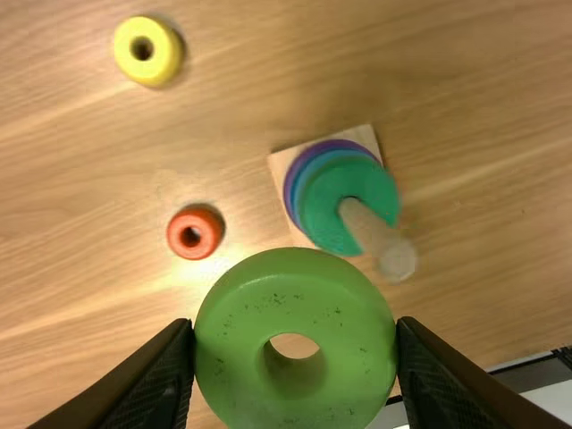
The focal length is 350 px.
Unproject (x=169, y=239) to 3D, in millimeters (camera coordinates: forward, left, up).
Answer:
(284, 97, -22)

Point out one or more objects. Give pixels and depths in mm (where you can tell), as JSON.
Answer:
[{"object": "purple ring", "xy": [335, 144]}, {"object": "yellow ring", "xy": [159, 67]}, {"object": "light green ring", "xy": [295, 303]}, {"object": "dark green ring", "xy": [326, 215]}, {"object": "upright peg", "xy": [368, 234], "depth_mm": 134}, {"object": "orange ring", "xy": [210, 229]}]

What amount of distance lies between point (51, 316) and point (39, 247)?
6.7 centimetres

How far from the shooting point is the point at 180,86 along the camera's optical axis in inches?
10.90

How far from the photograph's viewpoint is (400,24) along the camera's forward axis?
26.7 centimetres

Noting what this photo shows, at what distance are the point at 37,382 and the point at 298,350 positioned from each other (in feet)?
0.831

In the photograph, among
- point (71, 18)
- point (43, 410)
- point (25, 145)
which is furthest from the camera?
point (43, 410)

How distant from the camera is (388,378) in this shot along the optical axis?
3.23 inches

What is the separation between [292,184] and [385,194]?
71mm

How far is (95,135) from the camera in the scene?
0.285 meters

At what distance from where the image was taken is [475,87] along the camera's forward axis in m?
0.277

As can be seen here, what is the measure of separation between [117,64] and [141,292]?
0.193m

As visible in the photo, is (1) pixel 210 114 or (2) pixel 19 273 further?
(2) pixel 19 273

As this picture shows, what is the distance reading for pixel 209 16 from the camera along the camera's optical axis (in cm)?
26.6

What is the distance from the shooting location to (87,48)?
271mm

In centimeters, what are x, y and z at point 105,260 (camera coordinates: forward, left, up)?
(30.8, 16.3, -4.2)

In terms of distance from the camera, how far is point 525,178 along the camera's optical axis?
0.293 meters

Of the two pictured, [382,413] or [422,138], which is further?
[382,413]
